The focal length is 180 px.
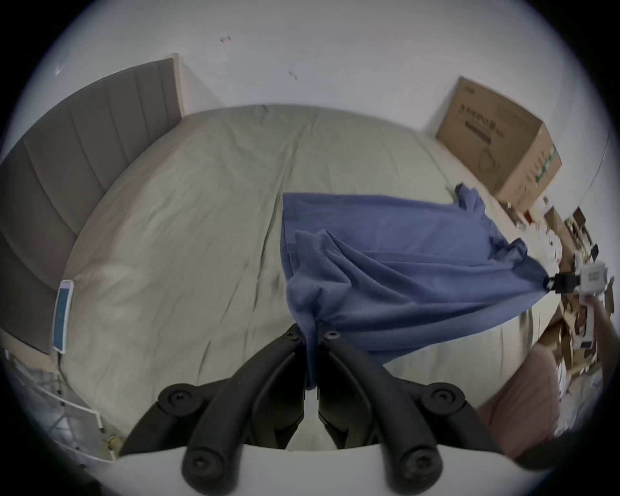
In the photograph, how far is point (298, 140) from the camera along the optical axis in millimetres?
458

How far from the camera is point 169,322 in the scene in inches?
6.90

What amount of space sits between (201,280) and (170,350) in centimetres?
10.1

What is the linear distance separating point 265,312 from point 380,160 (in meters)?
0.476

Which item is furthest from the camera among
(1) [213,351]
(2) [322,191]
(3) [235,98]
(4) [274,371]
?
(3) [235,98]

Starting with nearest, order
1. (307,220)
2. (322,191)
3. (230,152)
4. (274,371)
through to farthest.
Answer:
1. (274,371)
2. (307,220)
3. (322,191)
4. (230,152)

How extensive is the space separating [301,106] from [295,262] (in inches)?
33.95

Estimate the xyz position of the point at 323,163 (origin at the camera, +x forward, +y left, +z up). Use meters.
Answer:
(0.395, -0.030, 0.198)

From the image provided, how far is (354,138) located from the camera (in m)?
0.526

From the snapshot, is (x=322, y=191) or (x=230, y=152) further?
(x=230, y=152)

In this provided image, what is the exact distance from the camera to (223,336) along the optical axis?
17.9cm

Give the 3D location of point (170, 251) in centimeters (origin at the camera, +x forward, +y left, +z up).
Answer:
(22.9, 21.3, -0.4)

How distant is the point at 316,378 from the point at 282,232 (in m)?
0.210

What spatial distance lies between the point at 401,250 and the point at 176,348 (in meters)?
0.339

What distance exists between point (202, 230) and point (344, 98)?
94.9 centimetres

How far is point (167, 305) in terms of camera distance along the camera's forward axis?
186 mm

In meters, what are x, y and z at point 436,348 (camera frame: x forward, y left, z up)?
(0.202, -0.185, -0.147)

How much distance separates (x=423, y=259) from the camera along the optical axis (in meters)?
0.258

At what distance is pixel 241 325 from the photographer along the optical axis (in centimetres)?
18.9

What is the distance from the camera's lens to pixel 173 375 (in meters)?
0.140

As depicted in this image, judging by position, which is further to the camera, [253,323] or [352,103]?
[352,103]

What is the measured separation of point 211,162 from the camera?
36.4 centimetres

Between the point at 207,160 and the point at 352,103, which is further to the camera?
the point at 352,103
